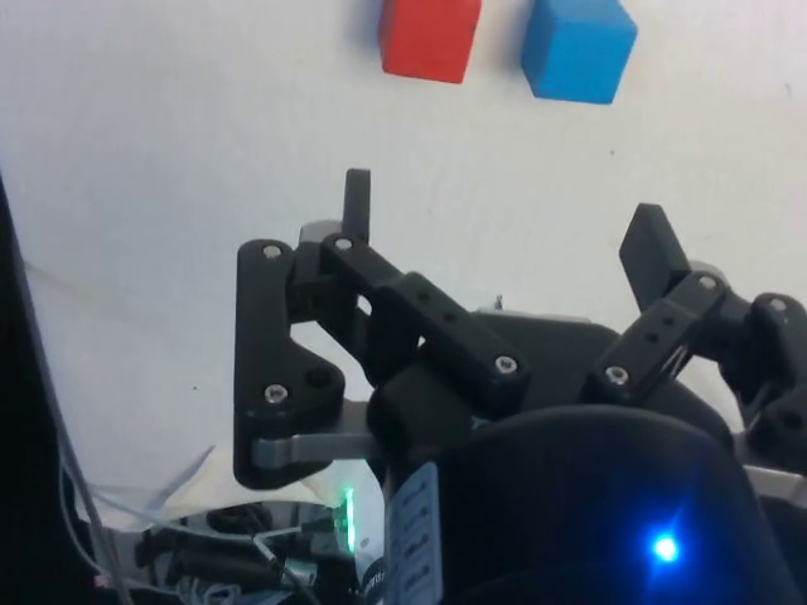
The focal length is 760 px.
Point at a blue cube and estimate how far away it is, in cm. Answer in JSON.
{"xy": [578, 43], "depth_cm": 44.5}
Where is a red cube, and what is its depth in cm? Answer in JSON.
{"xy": [424, 34], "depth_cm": 43.3}
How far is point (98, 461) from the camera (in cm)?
76.2
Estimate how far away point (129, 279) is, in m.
0.60
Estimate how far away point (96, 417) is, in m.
0.72
